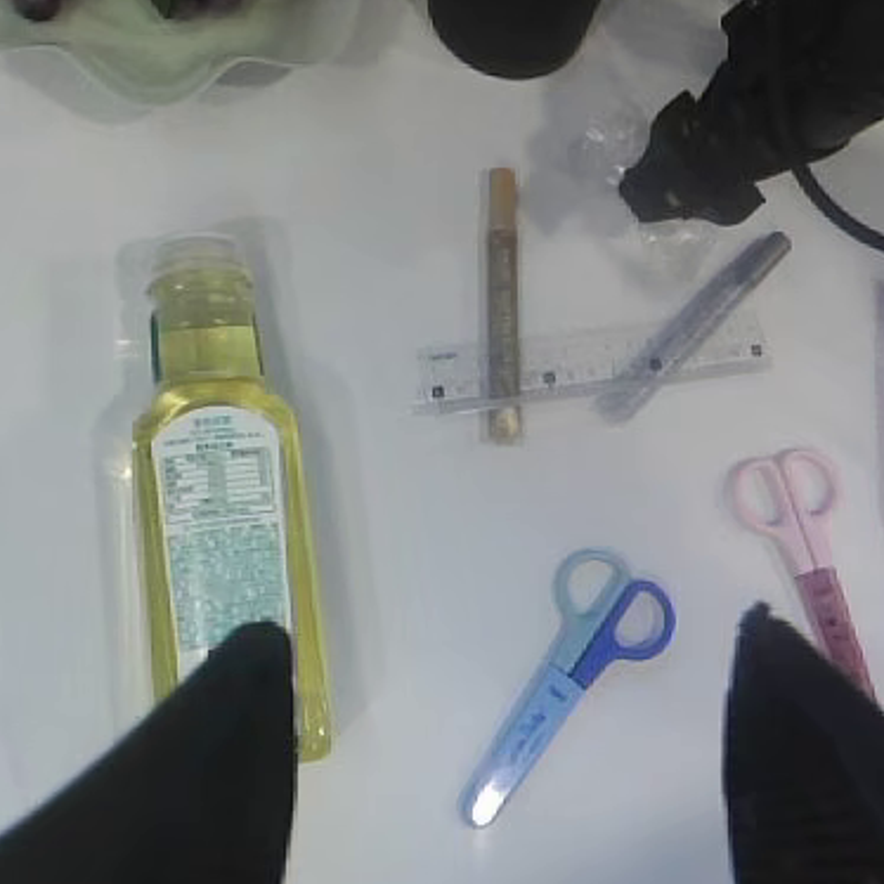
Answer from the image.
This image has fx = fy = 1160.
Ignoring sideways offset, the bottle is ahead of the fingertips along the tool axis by 26 cm.
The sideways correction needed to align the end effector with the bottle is 10 cm left.
